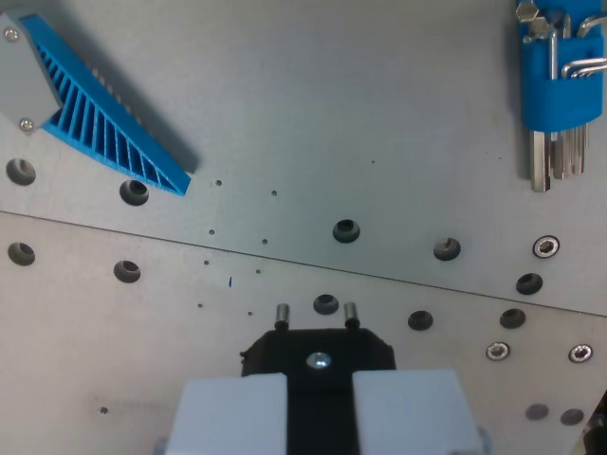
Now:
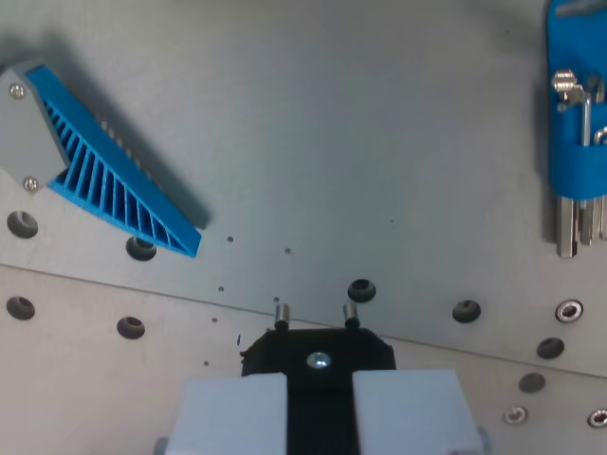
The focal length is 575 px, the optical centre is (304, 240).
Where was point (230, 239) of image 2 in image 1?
[219, 182]
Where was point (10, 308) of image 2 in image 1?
[11, 254]
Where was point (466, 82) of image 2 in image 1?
[438, 21]
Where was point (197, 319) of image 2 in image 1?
[190, 263]
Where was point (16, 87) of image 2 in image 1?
[10, 31]
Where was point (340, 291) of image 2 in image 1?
[326, 232]
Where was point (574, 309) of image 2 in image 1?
[551, 245]
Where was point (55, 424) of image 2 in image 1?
[59, 368]
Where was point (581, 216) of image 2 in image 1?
[553, 150]
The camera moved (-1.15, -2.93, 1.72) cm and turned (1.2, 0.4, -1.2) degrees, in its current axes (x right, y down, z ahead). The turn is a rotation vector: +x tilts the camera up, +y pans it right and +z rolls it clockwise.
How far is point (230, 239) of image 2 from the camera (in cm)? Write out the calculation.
In image 1: (219, 182)
Lens distortion: small
Corrected for the turn = (219, 182) rotated by (-1.2, -0.4, 1.2) degrees = (216, 192)
Shift in y = 192 - 239 = -47 px
Pixels from centre = 192 - 240 = -48 px
Depth = (focal length · move down - pixels from centre · move ahead) / shift = (575 · (-2.93) - (-48) · 1.72) / (-47) = (-1684.75 - (-82.56)) / (-47) = -1602.19 / (-47) = 34.1 cm
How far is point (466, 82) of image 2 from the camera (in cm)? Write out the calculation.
In image 1: (438, 21)
Lens distortion: small
Corrected for the turn = (438, 21) rotated by (-1.2, -0.4, 1.2) degrees = (437, 38)
Shift in y = 38 - 82 = -44 px
Pixels from centre = 38 - 240 = -202 px
Depth = (focal length · move down - pixels from centre · move ahead) / shift = (575 · (-2.93) - (-202) · 1.72) / (-44) = (-1684.75 - (-347.44)) / (-44) = -1337.31 / (-44) = 30.4 cm
